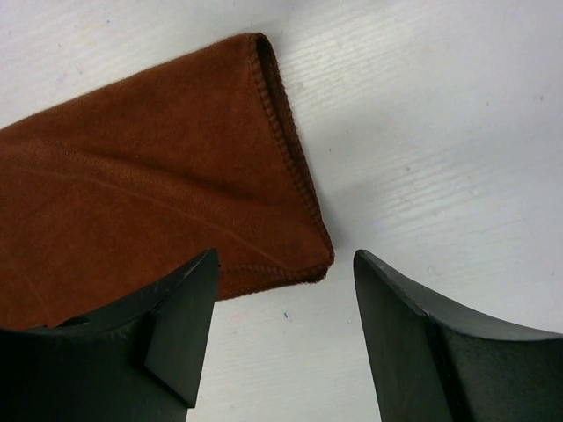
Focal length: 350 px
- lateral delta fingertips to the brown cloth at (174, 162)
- left by 6.8 centimetres
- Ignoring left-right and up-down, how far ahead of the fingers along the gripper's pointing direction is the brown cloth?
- 7.7 centimetres
